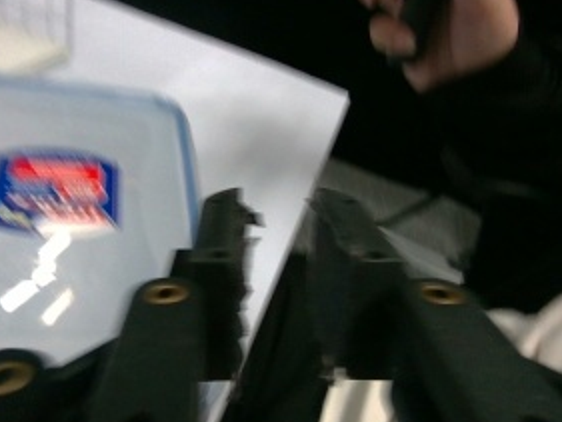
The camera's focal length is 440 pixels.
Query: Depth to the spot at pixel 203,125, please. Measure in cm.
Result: Around 38 centimeters.
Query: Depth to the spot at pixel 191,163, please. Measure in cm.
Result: Around 33 centimeters.
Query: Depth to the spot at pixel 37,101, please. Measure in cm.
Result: Around 22 centimeters.
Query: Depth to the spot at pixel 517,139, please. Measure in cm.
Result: Around 32 centimeters.
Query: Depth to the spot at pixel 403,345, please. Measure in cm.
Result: Around 7 centimeters.
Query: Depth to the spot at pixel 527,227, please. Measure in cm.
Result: Around 36 centimeters.
